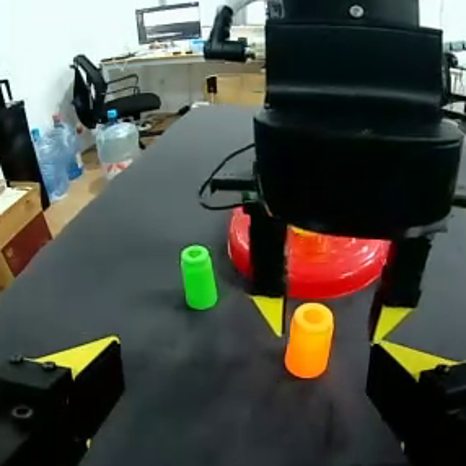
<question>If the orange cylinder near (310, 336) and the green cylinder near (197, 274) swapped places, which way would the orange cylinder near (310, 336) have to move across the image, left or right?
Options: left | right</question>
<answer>left</answer>
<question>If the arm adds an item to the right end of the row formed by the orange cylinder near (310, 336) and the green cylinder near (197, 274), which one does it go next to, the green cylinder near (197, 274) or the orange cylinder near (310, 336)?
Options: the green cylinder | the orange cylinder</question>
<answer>the orange cylinder</answer>
